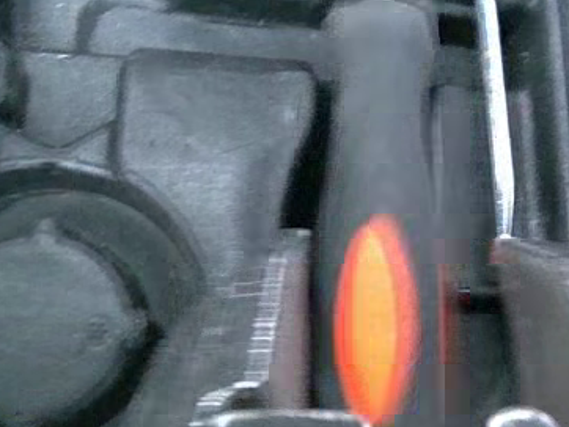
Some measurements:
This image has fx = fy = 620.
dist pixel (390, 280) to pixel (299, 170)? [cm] 2.7cm
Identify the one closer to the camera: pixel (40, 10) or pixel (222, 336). pixel (222, 336)
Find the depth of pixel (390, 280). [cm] 9.7cm
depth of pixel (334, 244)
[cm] 10.3cm
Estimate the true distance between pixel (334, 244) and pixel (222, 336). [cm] 4.2cm
